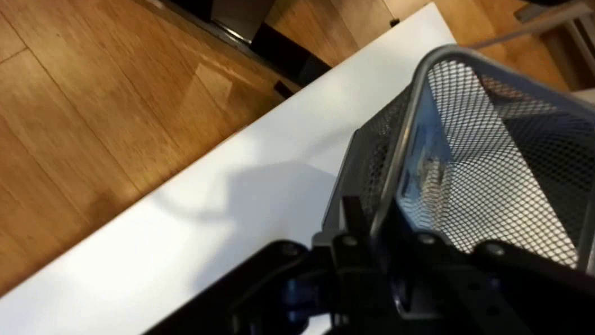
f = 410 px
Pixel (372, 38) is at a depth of 116.8 centimeters.
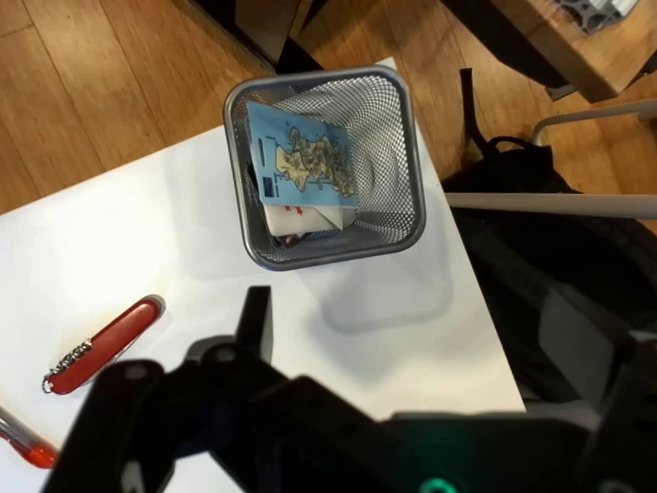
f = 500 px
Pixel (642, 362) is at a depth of 11.1 centimeters.
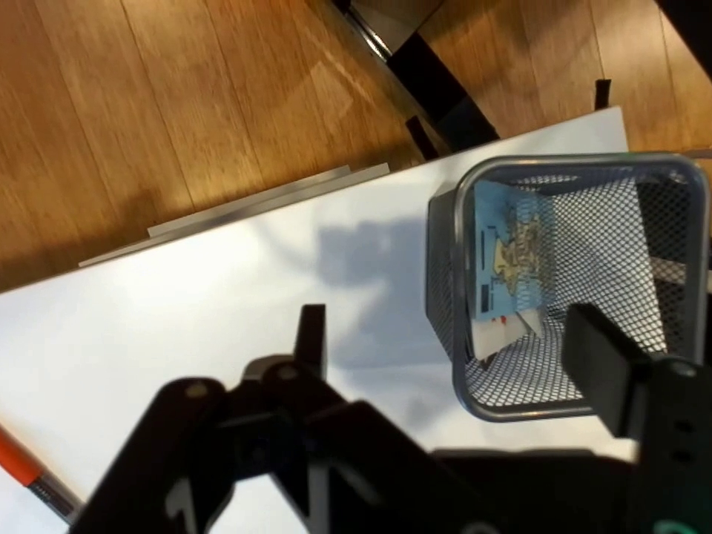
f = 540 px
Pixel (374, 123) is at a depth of 103.0 centimeters.
